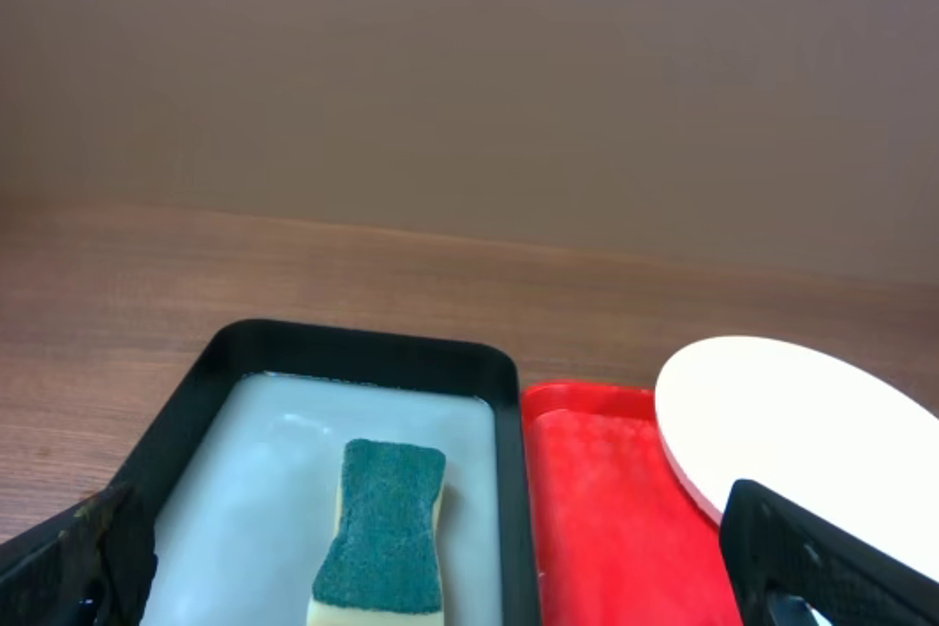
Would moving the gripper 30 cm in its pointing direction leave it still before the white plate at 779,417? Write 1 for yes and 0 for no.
0

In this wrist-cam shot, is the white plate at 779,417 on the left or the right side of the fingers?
right

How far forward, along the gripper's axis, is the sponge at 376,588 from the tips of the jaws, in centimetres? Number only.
8.7

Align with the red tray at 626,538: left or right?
right

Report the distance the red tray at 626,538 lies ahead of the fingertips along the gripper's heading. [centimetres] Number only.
14.5

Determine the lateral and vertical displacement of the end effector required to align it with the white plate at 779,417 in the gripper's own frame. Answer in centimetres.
right by 22.6, down by 15.7

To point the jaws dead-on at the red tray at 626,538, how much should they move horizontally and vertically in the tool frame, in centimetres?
right by 9.9, down by 16.6

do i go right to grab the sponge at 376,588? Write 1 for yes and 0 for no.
0

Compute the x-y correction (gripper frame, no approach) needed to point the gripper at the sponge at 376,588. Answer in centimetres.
left by 2.5, down by 13.1

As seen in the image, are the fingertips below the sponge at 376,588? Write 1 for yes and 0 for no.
0

